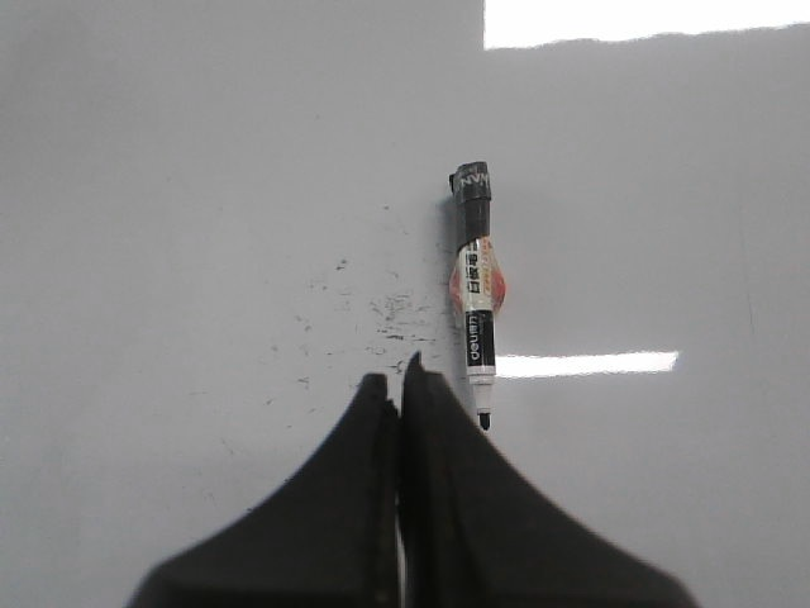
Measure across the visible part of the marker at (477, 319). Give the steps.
Actual size ≈ 12.9 cm
Edges: (477, 162), (477, 413)
Apparent size = 413 - 162 = 251 px
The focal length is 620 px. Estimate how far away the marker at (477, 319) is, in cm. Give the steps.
Depth = focal length · actual size / apparent size = 620 · 12.9 / 251 = 31.9 cm
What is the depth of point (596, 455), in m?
0.321
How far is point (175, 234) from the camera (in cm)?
35.1
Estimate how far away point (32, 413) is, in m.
0.333
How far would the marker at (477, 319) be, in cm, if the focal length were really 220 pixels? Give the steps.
Depth = focal length · actual size / apparent size = 220 · 12.9 / 251 = 11.3 cm
